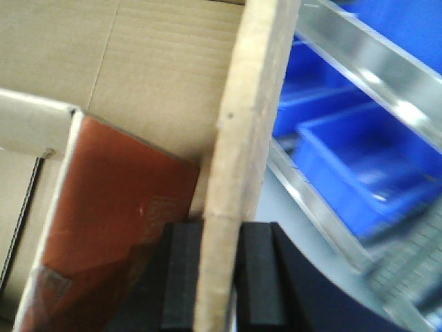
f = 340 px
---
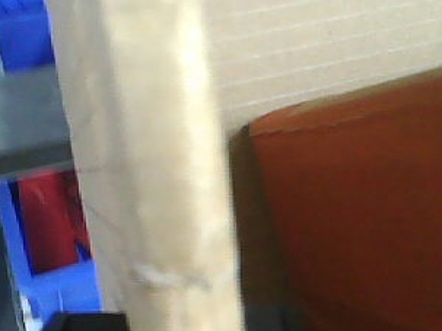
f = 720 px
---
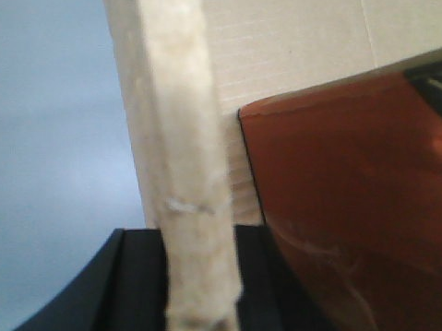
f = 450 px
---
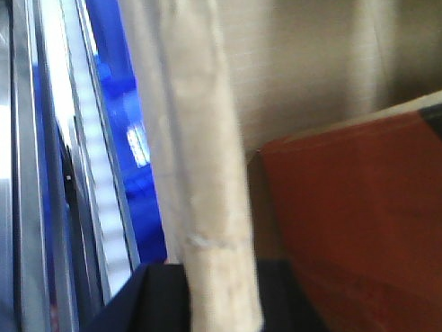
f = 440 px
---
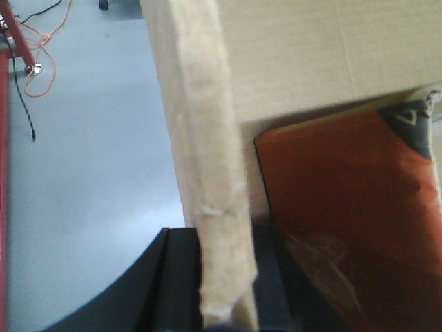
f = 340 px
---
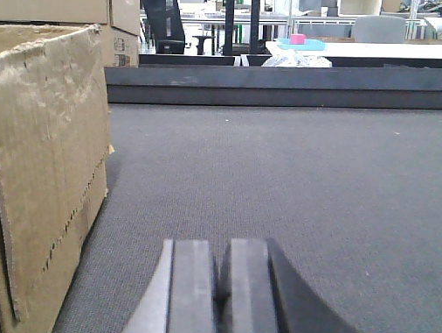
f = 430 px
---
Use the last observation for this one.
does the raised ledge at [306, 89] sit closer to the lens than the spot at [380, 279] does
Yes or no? No.
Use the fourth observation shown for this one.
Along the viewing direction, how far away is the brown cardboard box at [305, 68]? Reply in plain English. Looks like 286 millimetres.
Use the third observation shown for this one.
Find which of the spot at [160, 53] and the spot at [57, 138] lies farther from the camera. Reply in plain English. The spot at [57, 138] sits farther back.
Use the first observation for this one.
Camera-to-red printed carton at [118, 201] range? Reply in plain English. Roughly 131 millimetres.
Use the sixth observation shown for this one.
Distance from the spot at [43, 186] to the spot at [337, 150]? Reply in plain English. 481 millimetres
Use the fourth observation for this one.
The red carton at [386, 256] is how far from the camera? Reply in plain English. Roughly 188 millimetres from the viewpoint.
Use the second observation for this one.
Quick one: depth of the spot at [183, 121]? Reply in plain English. About 74 millimetres.
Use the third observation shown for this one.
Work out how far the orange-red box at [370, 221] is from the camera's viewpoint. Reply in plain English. 177 millimetres from the camera.
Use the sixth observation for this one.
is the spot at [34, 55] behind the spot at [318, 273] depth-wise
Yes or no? No.
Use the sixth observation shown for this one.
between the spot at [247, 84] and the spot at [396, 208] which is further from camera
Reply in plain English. The spot at [247, 84] lies farther out.
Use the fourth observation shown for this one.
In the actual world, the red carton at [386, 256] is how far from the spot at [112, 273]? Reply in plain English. Close to 320 millimetres.
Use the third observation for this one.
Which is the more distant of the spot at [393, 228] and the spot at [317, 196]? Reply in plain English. It would be the spot at [317, 196].
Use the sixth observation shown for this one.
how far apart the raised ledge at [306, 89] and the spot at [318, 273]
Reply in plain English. 604 millimetres or so.
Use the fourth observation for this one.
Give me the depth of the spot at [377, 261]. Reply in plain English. Depth: 195 millimetres.
